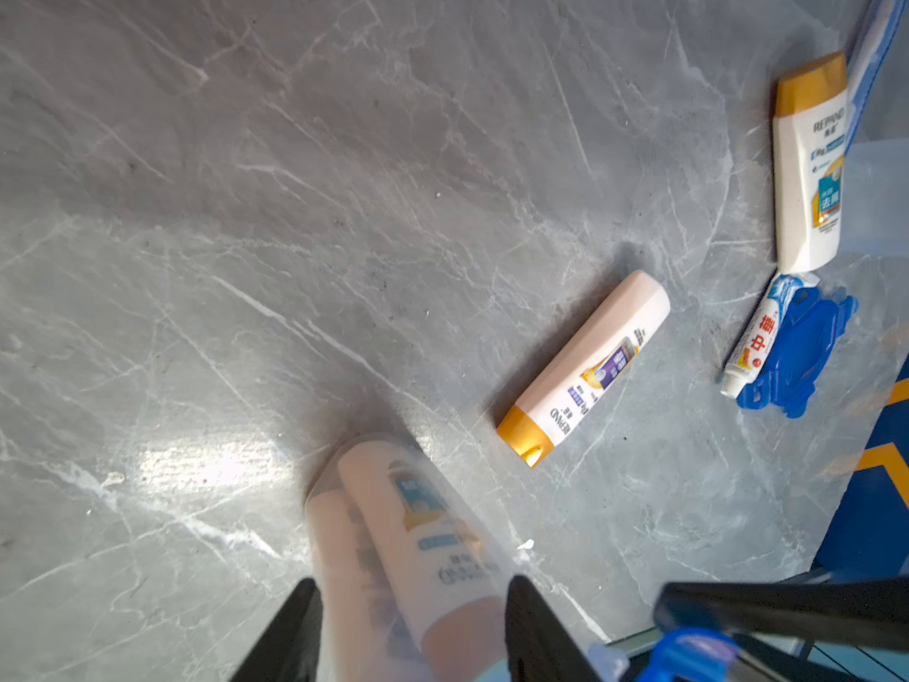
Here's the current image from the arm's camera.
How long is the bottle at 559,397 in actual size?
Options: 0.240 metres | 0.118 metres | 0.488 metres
0.118 metres
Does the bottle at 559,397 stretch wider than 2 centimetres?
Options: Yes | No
Yes
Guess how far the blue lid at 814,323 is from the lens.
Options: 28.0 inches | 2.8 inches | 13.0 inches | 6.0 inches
13.0 inches
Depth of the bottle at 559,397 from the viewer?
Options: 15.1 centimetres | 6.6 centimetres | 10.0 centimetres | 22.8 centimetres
22.8 centimetres
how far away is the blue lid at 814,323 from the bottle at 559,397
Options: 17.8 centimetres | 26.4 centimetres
26.4 centimetres
